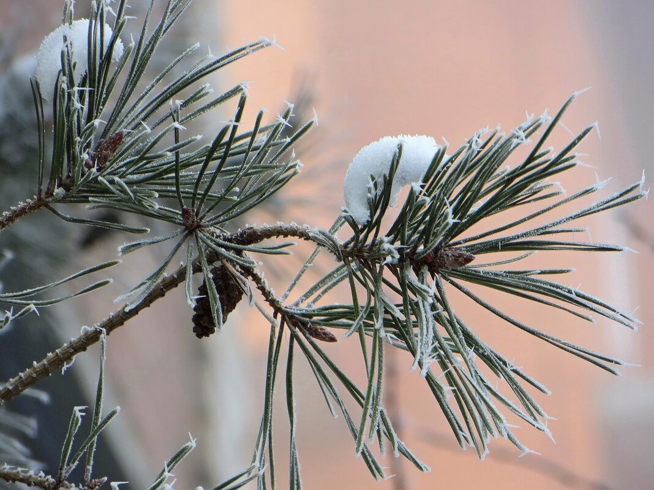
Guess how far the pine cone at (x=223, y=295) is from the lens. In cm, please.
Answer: 35.9
